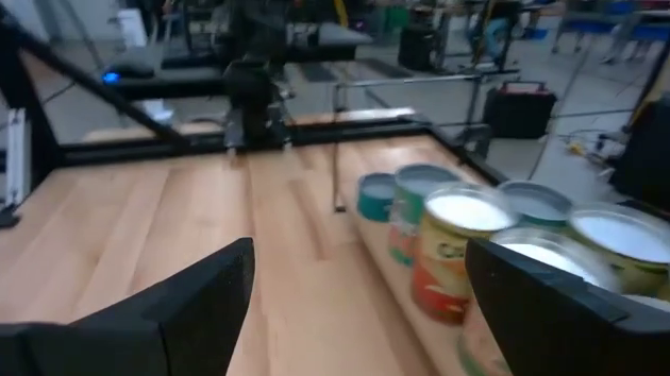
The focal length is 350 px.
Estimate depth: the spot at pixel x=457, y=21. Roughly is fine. 4.20 metres
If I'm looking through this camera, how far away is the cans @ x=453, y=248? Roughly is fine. 0.25 metres
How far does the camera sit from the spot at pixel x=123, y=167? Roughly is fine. 0.61 metres
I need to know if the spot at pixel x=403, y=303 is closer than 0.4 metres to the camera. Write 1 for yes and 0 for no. 1
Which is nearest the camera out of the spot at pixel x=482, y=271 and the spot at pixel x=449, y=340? the spot at pixel x=482, y=271
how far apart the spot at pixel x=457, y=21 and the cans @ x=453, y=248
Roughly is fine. 4.68 metres
